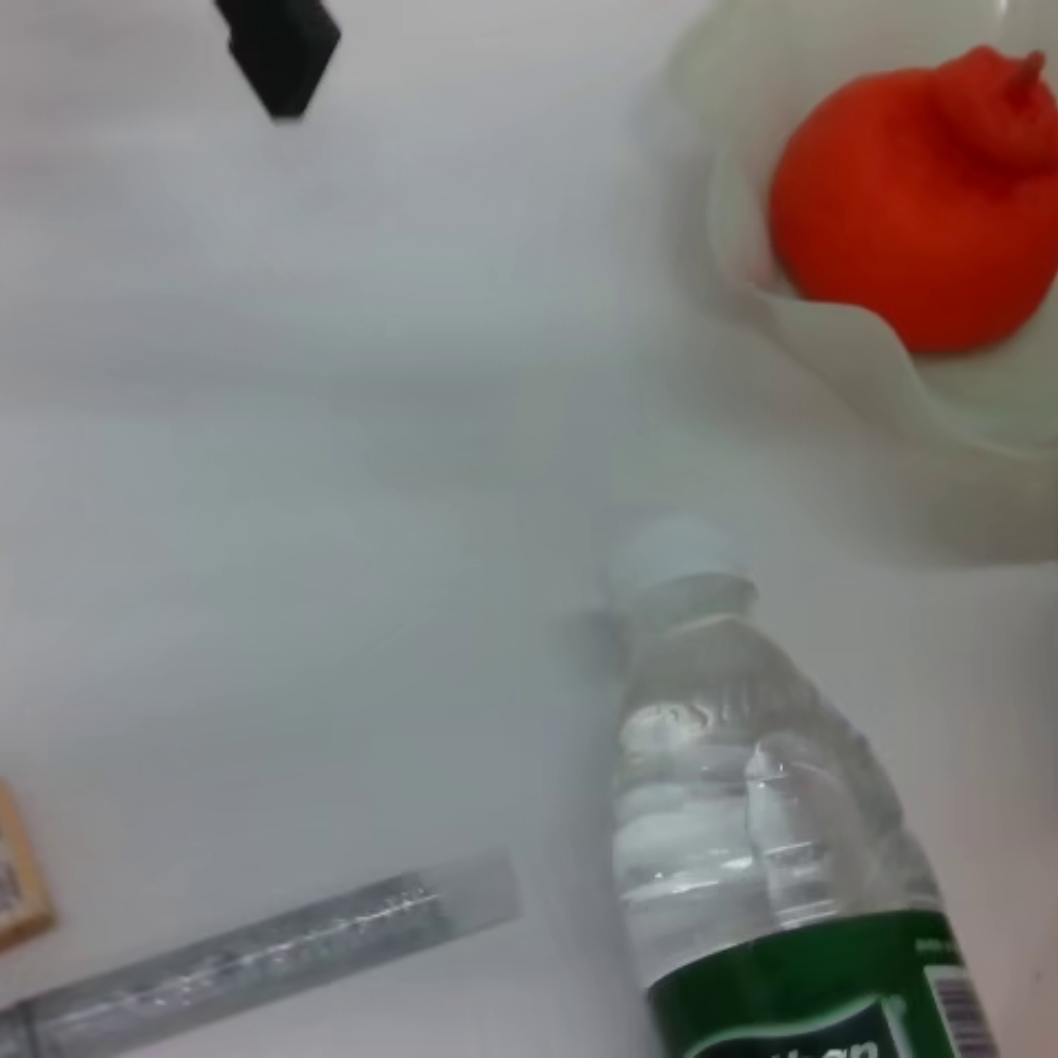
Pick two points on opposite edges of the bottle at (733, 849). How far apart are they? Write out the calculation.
Actual span ≈ 5.7 cm
Opposite edges: (615, 889), (895, 795)
Span in the image = √((895 − 615)² + (889 − 795)²) = 295 px
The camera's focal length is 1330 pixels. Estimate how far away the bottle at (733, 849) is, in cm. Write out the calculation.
Distance = focal length × actual span ÷ span in the image = 1330 × 5.7 ÷ 295 = 25.7 cm
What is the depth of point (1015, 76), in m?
0.358
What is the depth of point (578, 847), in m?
0.297
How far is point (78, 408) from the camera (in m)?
0.344
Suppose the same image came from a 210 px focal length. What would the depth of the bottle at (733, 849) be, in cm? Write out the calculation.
Distance = focal length × actual span ÷ span in the image = 210 × 5.7 ÷ 295 = 4.1 cm
